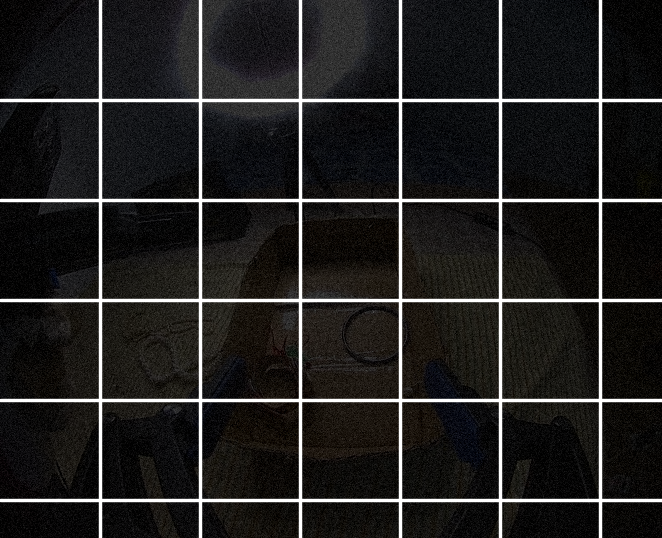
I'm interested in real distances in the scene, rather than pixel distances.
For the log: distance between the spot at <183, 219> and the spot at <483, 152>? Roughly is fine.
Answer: 178 cm.
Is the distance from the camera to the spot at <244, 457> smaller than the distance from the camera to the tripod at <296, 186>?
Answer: Yep.
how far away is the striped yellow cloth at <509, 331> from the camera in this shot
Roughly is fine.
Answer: 24 cm.
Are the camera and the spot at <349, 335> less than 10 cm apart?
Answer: Nope.
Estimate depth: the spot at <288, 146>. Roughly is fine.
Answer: 34 cm.
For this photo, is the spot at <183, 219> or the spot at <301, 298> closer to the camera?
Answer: The spot at <183, 219>.
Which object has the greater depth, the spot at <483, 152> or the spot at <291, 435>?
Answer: The spot at <483, 152>.
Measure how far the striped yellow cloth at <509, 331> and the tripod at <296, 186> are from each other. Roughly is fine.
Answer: 36 cm.
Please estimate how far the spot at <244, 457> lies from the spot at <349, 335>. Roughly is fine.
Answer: 17 cm.
